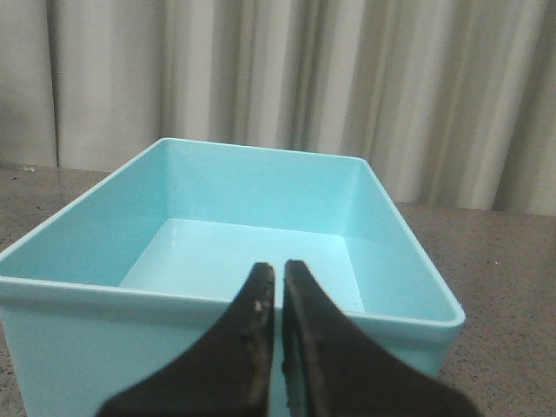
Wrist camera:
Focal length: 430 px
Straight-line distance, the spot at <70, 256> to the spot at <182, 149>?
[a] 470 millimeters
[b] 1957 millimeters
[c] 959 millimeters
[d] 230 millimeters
d
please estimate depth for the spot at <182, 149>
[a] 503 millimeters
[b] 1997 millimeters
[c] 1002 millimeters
a
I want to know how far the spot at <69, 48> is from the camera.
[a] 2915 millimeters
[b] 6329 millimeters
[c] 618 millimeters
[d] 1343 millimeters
c
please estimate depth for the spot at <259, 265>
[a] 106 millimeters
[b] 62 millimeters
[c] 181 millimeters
a
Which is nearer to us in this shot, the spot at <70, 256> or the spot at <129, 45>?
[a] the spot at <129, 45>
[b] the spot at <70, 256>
b
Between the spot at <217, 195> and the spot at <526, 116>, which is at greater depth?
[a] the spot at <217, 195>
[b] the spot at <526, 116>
b
